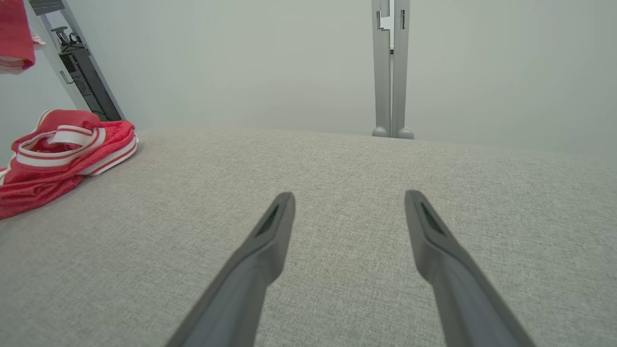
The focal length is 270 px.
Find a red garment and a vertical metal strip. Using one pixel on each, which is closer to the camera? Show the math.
Red garment: pixel (76, 146), depth ≈ 34.2 cm
Vertical metal strip: pixel (402, 16), depth ≈ 56.0 cm
Depths: 34.2 < 56.0
Closer: red garment
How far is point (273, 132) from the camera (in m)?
0.448
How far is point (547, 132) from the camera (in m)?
0.586
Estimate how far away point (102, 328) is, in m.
0.181
